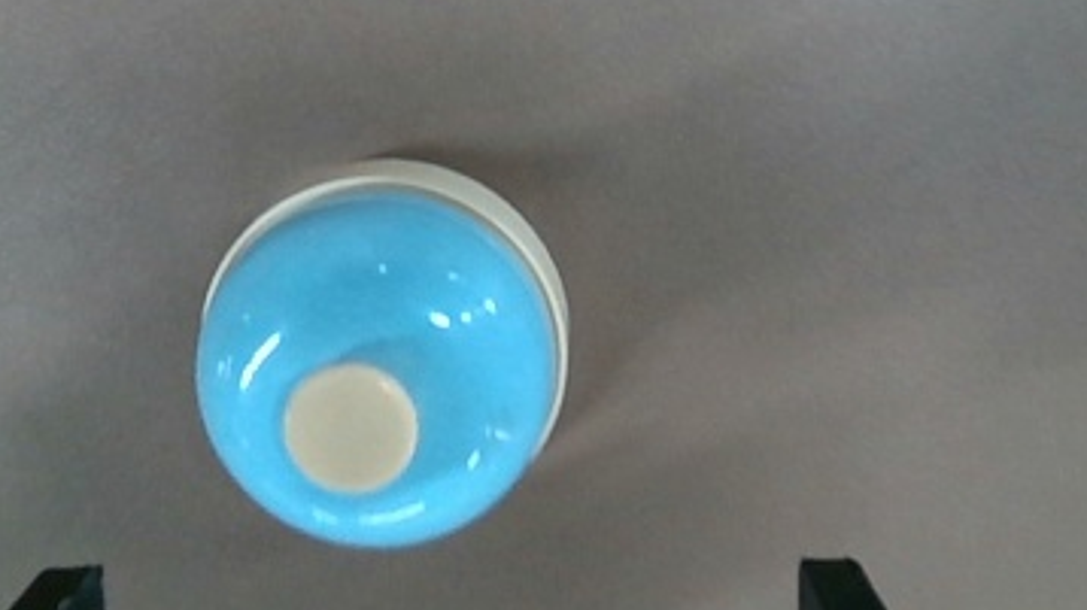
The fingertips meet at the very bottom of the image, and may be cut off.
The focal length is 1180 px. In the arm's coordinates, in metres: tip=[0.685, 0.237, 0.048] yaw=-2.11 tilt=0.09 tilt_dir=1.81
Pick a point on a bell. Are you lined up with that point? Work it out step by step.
Bell: at (378, 365)
Spot straight below the gripper: (465, 522)
Gap right in the image ≈ -0.011 m
Gap up in the image ≈ 0.027 m
Image right, in the arm's axes = (cos(yaw), sin(yaw)) = (cos(-2.11), sin(-2.11)) = (-0.513, -0.858)
Image up, in the arm's axes = (-sin(yaw), cos(yaw)) = (0.858, -0.513)
Move = gap right × image right + gap up × image up = -0.011 × (-0.513, -0.858) + 0.027 × (0.858, -0.513) = (0.029, -0.004) m
Target = tip + move = (0.685, 0.237) + (0.029, -0.004) = (0.714, 0.233) m
Distance to move = √(0.029² + (-0.004)²) = 0.029 m
Lined up (within 0.02 m)? 0.029 ≥ 0.02, so no
